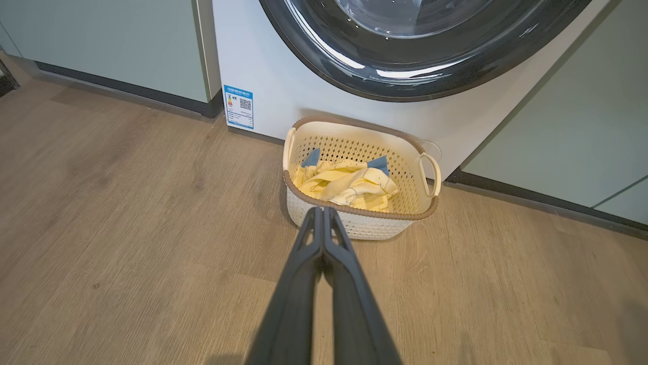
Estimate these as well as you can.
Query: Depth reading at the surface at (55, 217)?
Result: The distance between the lens and the surface at (55, 217) is 18.4in.
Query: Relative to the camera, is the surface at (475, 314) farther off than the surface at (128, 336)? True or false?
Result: true
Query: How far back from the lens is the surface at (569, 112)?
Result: Seen from the camera, the surface at (569, 112) lies at a depth of 17.7in.
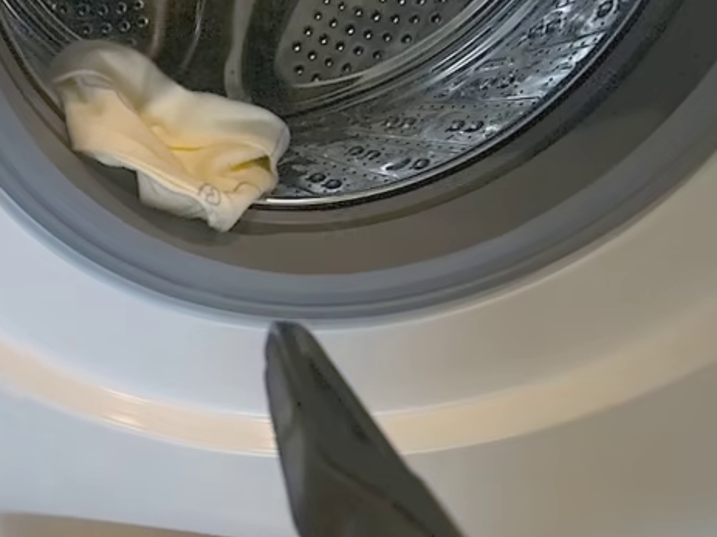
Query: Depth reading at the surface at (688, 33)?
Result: The distance between the lens and the surface at (688, 33) is 12.7in.
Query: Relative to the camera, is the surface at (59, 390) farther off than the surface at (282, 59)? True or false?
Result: false
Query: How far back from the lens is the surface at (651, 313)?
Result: Seen from the camera, the surface at (651, 313) lies at a depth of 15.1in.
